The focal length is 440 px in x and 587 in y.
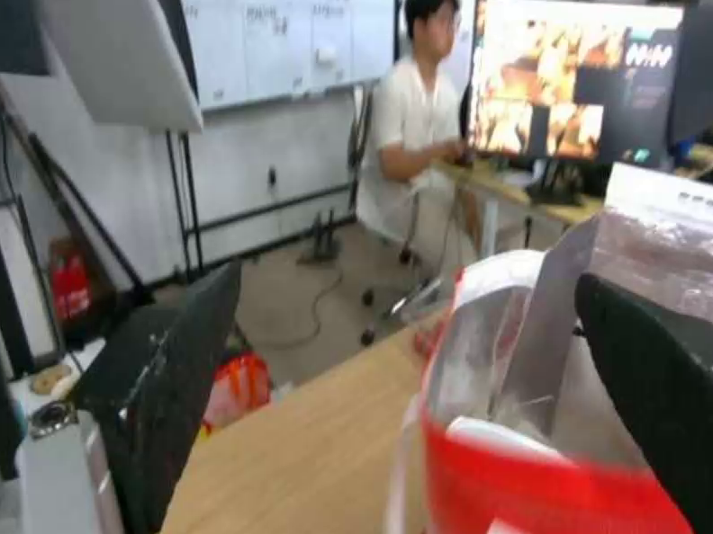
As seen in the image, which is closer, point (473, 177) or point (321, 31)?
point (473, 177)

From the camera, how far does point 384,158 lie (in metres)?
1.992

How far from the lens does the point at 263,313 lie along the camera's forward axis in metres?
2.574

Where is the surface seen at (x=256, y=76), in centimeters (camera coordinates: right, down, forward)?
(-61.1, -87.3, 273.6)

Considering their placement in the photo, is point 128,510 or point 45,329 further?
point 45,329

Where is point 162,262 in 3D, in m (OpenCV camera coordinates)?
(-1.233, -0.022, 2.833)

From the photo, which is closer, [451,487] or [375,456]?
[451,487]

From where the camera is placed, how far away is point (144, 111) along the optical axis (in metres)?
1.549

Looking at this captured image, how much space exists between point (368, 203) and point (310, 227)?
1.243m

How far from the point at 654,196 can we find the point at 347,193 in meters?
3.160

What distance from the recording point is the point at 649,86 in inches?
52.19

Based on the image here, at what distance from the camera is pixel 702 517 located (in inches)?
3.21

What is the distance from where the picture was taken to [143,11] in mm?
1300

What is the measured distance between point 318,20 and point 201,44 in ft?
2.561

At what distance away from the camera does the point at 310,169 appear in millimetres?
3312

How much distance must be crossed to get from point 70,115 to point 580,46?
7.951ft

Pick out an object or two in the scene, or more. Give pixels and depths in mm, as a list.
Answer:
- takeout bag (563,510): 225 mm

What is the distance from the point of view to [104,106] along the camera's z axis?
5.254ft
